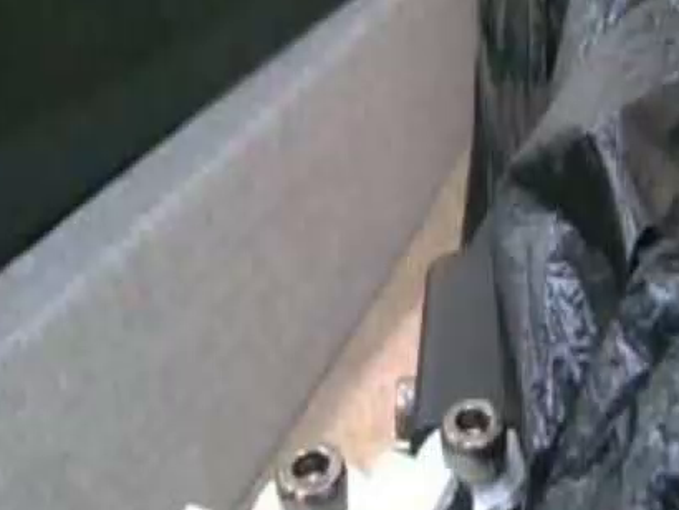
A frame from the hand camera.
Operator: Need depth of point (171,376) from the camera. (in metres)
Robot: I'd estimate 0.499 metres.
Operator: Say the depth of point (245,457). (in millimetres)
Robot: The camera is 557 millimetres from point (245,457).
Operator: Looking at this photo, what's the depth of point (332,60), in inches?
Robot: Roughly 23.2 inches from the viewpoint.
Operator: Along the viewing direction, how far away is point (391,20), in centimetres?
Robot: Roughly 65.1 centimetres.
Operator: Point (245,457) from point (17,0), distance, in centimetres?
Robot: Approximately 25.5 centimetres.
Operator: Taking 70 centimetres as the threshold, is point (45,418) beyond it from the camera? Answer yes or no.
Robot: no
